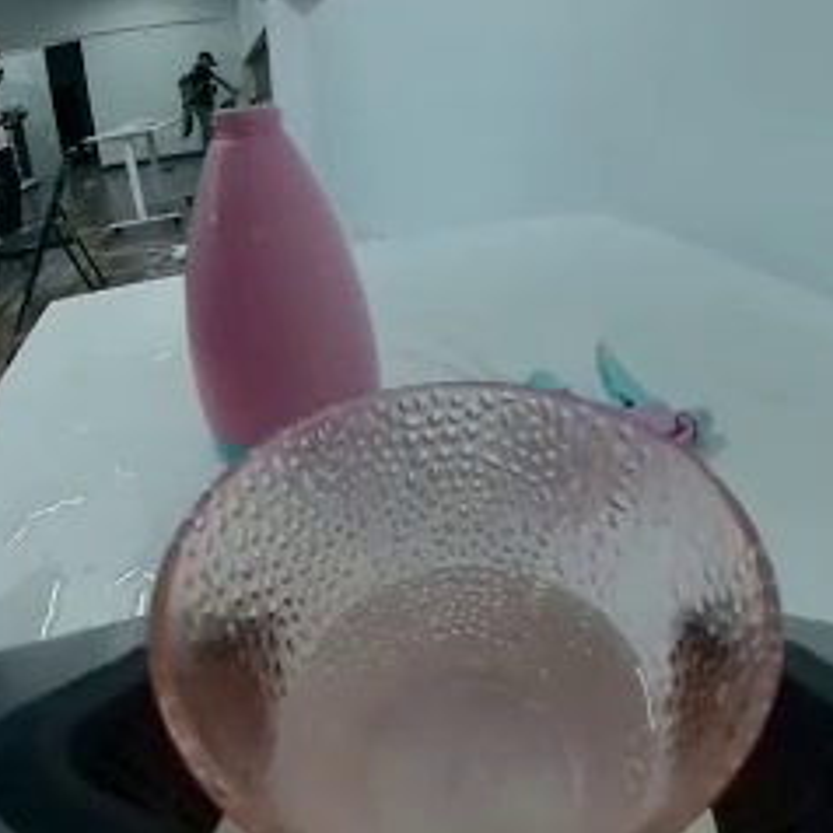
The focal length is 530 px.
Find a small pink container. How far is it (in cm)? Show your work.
Location: (281, 337)
Edges: (185, 296), (347, 250)
Apparent size = √((347 − 185)² + (296 − 250)²) = 168 px
Physical size ≈ 6.7 cm
Depth = focal length × physical size ÷ apparent size = 530 × 6.7 ÷ 168 = 21.1 cm
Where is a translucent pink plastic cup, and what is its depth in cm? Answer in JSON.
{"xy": [467, 638], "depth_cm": 10.1}
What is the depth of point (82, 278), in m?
2.619
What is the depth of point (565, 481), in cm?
10.1
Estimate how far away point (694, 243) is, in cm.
58.8
